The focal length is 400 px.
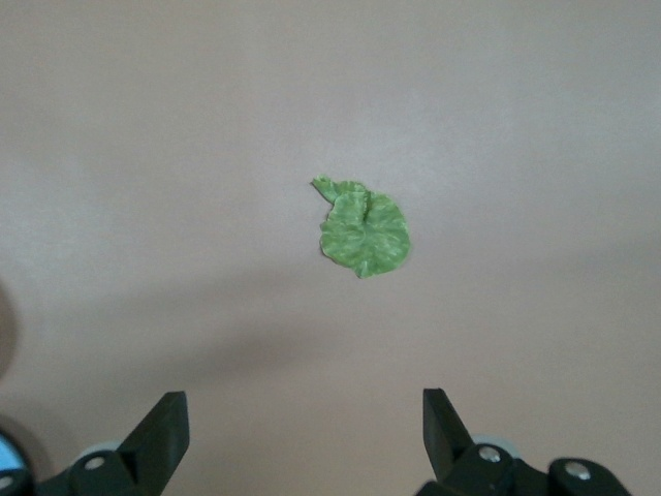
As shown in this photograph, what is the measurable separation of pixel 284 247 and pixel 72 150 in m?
0.276

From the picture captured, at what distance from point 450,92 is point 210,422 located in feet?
1.660

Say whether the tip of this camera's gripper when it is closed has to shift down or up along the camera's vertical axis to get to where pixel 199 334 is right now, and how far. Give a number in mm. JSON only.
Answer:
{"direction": "down", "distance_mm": 45}

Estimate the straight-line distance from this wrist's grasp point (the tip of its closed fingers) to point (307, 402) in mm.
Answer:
370

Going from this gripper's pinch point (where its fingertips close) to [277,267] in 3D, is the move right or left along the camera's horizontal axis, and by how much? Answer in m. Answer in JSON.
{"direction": "left", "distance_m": 0.058}

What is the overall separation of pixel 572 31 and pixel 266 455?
2.133 ft

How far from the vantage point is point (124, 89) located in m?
0.467

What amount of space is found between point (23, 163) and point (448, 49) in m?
0.525

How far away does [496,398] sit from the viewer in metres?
0.519

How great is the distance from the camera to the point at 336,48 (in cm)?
47.2

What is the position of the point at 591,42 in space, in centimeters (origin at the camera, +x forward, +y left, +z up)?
(48.4, -31.6, 25.3)

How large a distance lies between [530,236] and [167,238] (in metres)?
0.449

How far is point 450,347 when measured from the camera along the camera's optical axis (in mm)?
510

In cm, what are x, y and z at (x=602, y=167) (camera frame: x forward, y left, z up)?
(49.8, -33.9, 10.3)

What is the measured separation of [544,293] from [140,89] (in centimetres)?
55.7

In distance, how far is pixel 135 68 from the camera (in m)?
0.465

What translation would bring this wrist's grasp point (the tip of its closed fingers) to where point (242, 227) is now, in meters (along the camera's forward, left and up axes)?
(0.321, 0.099, 0.086)

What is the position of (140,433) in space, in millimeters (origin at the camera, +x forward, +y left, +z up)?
(118, 57, -55)

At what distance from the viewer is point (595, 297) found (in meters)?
0.513

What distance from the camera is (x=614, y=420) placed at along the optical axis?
20.81 inches

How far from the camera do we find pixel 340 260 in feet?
1.622

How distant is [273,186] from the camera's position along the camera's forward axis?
0.483 metres
